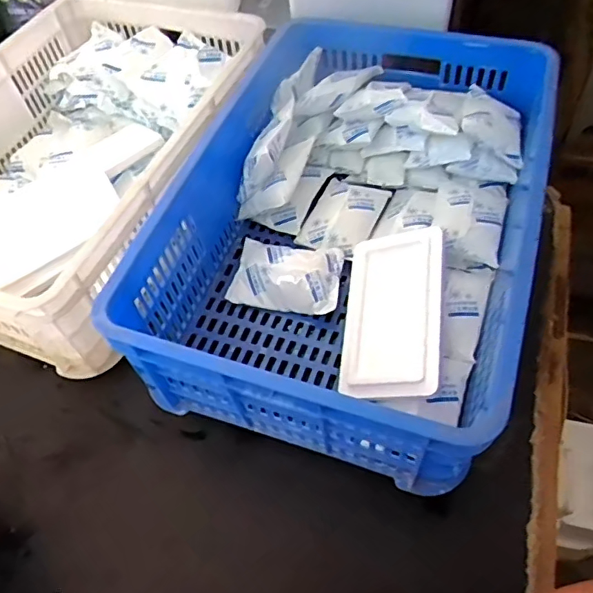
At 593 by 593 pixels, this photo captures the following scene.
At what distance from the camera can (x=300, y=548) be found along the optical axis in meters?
0.569

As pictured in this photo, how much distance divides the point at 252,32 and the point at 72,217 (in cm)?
40.9

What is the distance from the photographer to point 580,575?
3.807ft

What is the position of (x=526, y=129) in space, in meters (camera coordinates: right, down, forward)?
(0.323, -0.235, 0.746)

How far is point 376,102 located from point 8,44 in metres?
0.600

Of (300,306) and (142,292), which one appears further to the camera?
(300,306)

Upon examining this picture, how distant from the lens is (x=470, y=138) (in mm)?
724

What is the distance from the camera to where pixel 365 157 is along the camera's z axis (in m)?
0.812

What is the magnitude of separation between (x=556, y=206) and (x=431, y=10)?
34.7 cm

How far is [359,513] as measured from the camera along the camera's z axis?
576 millimetres

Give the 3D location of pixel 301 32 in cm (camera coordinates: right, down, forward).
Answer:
(0.8, -41.3, 83.1)

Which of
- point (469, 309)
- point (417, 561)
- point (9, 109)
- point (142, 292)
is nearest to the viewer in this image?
point (417, 561)

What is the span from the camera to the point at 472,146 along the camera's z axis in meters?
0.734

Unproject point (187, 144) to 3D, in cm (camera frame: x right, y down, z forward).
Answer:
(-14.0, -19.6, 68.5)

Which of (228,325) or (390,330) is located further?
(228,325)

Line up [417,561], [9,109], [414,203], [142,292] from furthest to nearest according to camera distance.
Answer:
[9,109]
[414,203]
[142,292]
[417,561]

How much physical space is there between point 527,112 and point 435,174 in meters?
0.145

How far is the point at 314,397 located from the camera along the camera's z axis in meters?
0.470

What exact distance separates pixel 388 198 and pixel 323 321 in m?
0.230

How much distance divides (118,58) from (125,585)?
0.765m

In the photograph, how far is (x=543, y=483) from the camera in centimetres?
58.2

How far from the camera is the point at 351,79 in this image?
79.1 centimetres
